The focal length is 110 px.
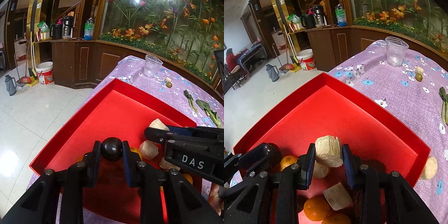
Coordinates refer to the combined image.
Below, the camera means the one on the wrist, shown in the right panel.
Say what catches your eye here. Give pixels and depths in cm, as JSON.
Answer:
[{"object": "red tray", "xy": [298, 96], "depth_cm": 18.7}, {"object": "pale fruit chunk", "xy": [328, 151], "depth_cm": 9.9}]

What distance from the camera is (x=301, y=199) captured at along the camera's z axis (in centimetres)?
10.4

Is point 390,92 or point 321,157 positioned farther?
point 390,92

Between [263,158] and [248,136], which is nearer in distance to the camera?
[263,158]

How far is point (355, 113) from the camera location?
0.586 ft

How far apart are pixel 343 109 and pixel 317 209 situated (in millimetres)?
158

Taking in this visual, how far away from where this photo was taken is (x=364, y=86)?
0.768ft

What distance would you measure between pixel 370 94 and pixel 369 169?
17.1 cm

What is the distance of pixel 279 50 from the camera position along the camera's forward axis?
3.038 metres

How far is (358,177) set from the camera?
0.223 feet

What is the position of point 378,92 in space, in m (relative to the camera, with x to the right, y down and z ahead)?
(0.095, -0.044, 0.219)

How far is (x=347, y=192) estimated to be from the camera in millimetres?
96

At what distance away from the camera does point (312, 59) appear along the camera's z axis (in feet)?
5.193

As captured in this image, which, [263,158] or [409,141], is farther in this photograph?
[409,141]

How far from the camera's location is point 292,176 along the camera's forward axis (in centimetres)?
6.1

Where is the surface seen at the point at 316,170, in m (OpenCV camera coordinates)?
(-0.023, 0.073, 0.115)

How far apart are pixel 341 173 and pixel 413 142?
0.383 feet

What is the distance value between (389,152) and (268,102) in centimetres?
170.5
